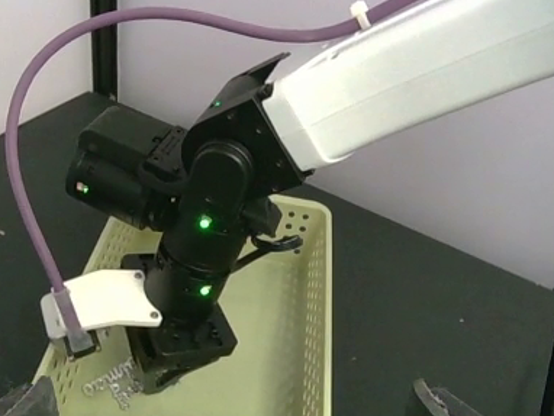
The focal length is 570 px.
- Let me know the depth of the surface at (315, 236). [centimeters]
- 60.2 centimeters.
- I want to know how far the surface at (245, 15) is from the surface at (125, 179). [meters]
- 0.455 meters.
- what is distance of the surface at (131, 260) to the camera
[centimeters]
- 44.2 centimeters.
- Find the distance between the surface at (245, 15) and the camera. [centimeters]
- 75.9 centimeters.
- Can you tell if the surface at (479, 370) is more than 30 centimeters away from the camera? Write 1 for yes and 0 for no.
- 1
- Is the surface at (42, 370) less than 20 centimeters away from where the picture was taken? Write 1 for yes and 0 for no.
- 0
